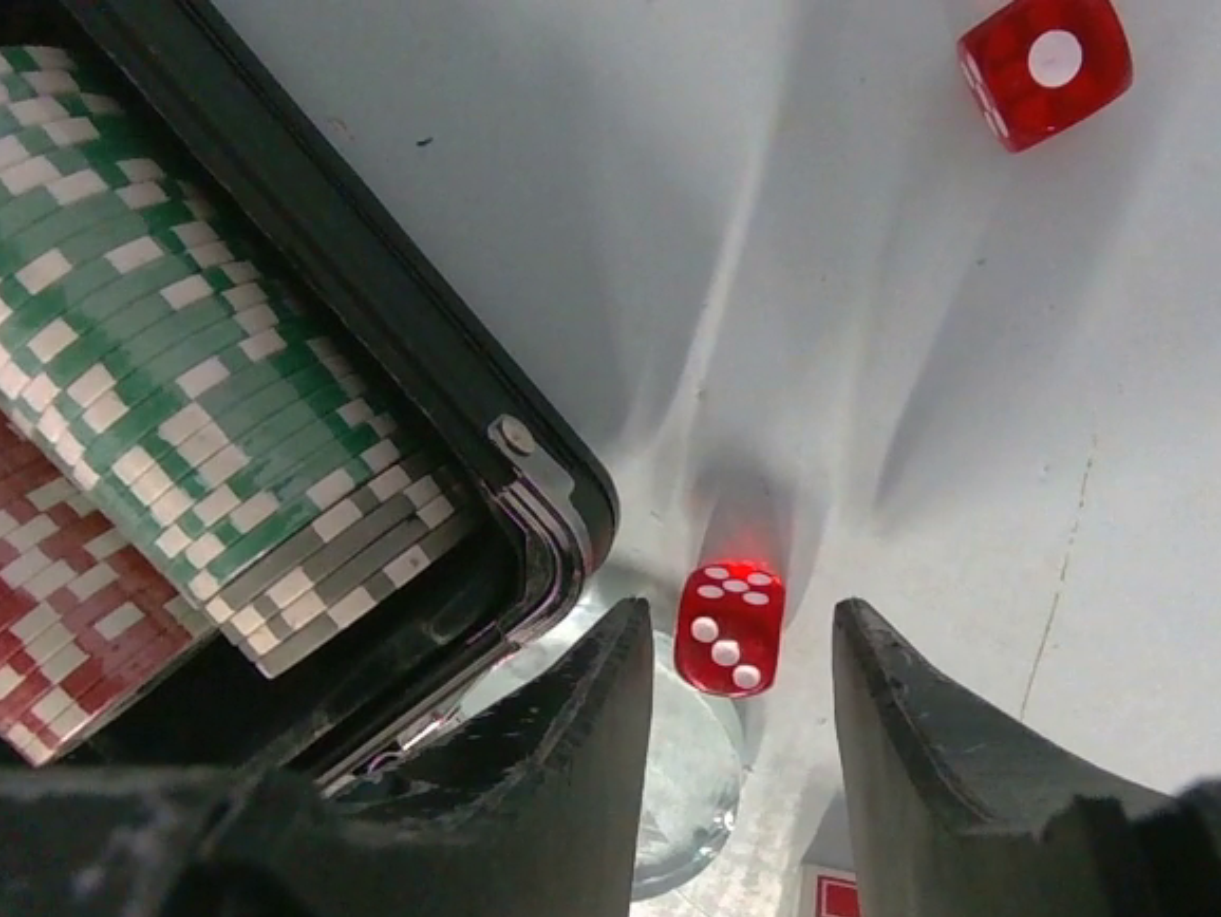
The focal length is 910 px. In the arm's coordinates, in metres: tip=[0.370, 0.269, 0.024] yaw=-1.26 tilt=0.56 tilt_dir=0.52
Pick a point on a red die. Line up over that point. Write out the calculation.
Red die: pixel (731, 596)
Where the gripper would land: (742, 604)
Error right in the picture ≈ -0.002 m
Error up in the picture ≈ 0.002 m
Picture right, in the arm's axes = (cos(yaw), sin(yaw)) = (cos(-1.26), sin(-1.26)) = (0.306, -0.952)
Picture up, in the arm's axes = (-sin(yaw), cos(yaw)) = (0.952, 0.306)
Move = error right · picture right + error up · picture up = -0.002 · (0.306, -0.952) + 0.002 · (0.952, 0.306) = (0.001, 0.003) m
Goal = tip + move = (0.370, 0.269) + (0.001, 0.003) = (0.371, 0.272) m
Distance to move = √(0.001² + 0.003²) = 0.003 m
Lined up to begin with (within 0.02 m)? 0.003 < 0.02, so yes
